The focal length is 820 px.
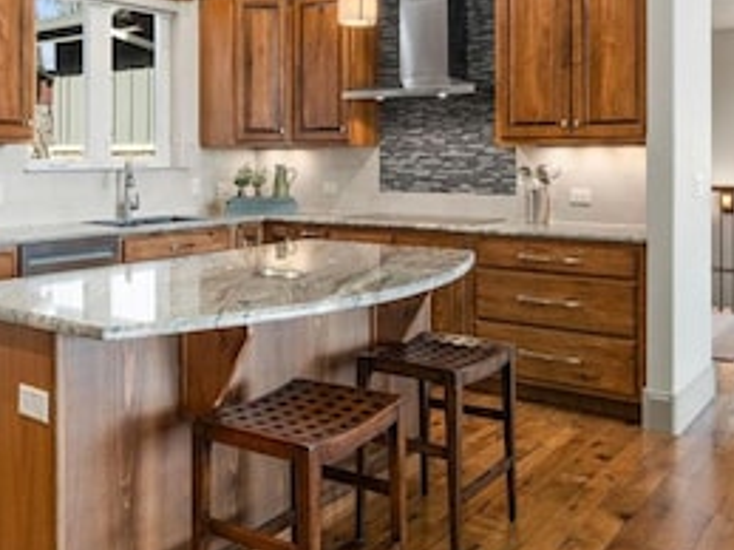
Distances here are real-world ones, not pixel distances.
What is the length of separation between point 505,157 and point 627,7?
118 cm

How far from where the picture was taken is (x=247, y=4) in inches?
209

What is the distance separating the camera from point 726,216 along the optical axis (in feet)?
29.8

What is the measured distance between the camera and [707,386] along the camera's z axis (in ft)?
14.8

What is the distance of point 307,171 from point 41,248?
231cm

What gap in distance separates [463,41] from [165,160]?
2.14 m

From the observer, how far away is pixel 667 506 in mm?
3220

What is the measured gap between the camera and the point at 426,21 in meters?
4.82

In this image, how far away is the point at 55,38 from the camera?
4.77 m

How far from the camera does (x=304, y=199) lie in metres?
5.85

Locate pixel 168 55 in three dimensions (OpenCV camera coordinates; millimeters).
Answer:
(-1386, -1537, 5462)

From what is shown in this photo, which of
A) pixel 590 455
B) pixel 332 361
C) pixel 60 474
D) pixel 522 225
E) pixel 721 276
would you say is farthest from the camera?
pixel 721 276

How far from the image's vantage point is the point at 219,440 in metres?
2.09

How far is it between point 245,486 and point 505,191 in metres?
2.89

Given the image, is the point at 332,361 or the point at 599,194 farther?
the point at 599,194

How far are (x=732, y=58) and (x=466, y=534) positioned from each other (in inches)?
320

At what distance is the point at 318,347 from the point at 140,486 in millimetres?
862

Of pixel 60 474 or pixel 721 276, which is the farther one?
pixel 721 276

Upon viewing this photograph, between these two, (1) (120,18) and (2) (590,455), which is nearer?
(2) (590,455)

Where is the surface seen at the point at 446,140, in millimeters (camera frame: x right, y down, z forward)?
(488, -875, 5181)

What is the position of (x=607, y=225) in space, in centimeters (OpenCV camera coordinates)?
(132, -30, 468)

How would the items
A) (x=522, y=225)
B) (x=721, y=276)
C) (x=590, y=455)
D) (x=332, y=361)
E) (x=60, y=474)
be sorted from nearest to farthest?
(x=60, y=474) < (x=332, y=361) < (x=590, y=455) < (x=522, y=225) < (x=721, y=276)

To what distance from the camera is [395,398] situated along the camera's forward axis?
2.30 m
